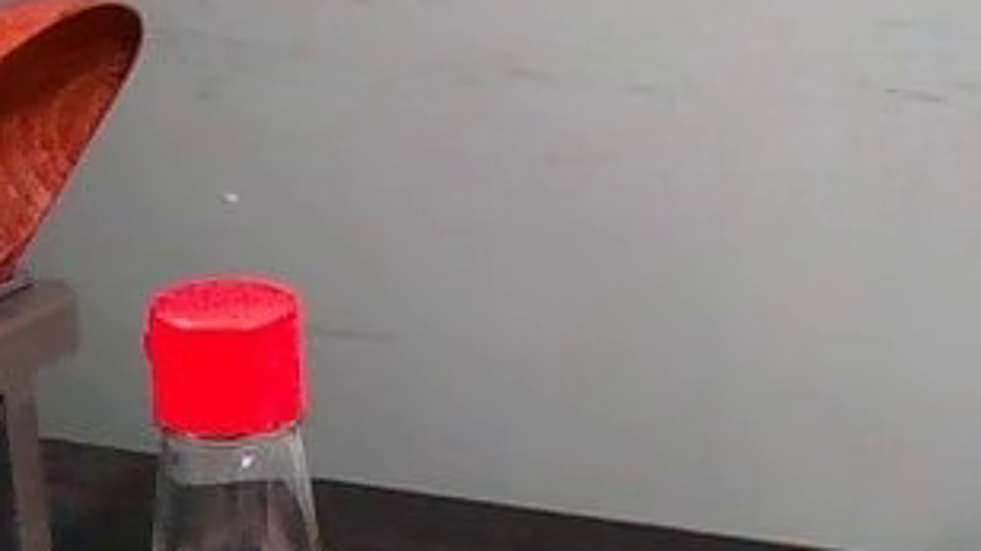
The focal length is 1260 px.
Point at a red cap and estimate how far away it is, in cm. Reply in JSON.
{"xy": [224, 336], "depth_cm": 22.2}
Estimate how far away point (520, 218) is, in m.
0.804
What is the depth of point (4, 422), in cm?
25.5
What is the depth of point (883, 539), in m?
0.820
